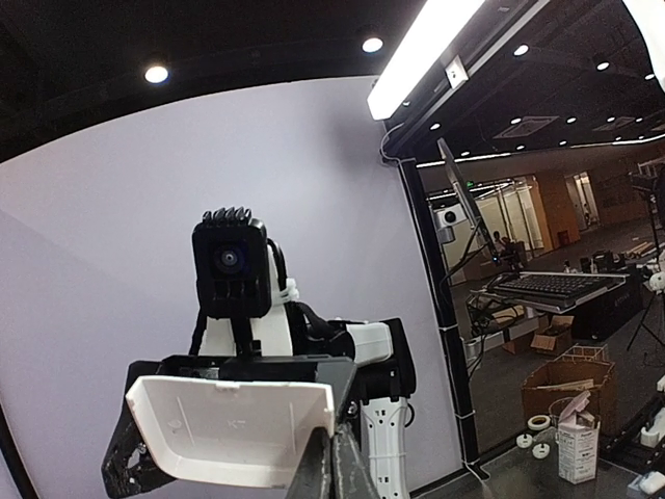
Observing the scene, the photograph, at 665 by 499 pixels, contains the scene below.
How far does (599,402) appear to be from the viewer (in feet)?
3.96

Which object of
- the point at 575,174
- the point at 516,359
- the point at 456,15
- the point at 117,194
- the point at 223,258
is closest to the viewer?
the point at 223,258

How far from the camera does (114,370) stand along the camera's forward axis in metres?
0.59

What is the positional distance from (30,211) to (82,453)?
0.53m

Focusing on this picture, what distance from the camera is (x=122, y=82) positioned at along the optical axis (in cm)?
217.9

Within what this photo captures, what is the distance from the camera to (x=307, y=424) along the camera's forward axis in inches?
3.63

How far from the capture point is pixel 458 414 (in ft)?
2.19

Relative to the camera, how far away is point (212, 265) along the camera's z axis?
0.17m

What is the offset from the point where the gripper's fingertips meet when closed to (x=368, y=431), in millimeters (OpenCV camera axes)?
(64, 217, 392)

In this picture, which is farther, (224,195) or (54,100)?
(54,100)

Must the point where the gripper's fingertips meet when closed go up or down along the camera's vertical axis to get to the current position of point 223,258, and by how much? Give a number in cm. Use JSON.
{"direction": "up", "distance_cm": 5.0}

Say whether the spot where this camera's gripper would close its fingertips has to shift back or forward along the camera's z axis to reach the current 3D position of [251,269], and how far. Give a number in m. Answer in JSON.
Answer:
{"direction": "forward", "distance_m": 0.077}

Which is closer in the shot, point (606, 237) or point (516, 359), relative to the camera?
point (516, 359)

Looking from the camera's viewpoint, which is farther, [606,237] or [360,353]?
[606,237]

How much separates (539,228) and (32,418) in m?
5.05

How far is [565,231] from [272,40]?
14.143 feet

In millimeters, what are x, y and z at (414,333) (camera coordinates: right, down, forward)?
(180, 164, 682)

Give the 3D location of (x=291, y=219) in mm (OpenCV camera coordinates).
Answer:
(-61, -58, 668)

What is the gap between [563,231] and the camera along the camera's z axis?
4.11 meters

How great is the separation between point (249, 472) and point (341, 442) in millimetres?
37

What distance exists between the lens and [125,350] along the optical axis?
598 mm

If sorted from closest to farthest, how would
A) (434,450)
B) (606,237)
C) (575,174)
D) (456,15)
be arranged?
(456,15) → (434,450) → (606,237) → (575,174)

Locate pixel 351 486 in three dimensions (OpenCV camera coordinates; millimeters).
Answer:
(6, 48, 62)

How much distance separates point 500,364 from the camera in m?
2.97

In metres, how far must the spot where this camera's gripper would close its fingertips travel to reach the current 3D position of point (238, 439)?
0.03

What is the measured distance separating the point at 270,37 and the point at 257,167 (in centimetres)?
213.0

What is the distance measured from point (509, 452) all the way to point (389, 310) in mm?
471
